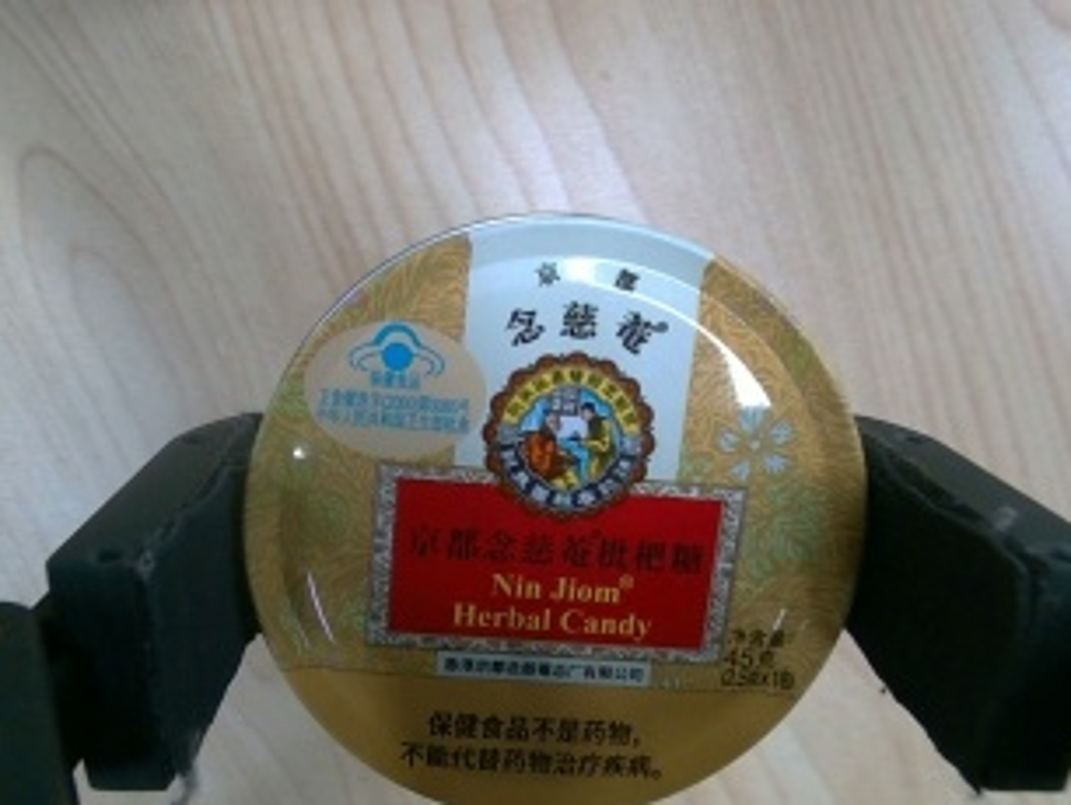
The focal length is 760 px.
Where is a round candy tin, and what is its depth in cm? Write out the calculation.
Location: (558, 488)
Opposite edges: (246, 518), (862, 518)
Size in pixels = 862 - 246 = 616 px
Physical size: about 6.0 cm
Distance from the camera = focal length * physical size / size in pixels = 760 * 6.0 / 616 = 7.4 cm
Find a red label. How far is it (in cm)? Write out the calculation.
Location: (505, 572)
Opposite edges: (389, 555), (724, 579)
Size in pixels = sqrt((724 - 389)^2 + (579 - 555)^2) = 336 px
Physical size: about 3.3 cm
Distance from the camera = focal length * physical size / size in pixels = 760 * 3.3 / 336 = 7.5 cm
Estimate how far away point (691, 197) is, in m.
0.167
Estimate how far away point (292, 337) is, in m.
0.164
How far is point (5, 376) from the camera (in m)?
0.160
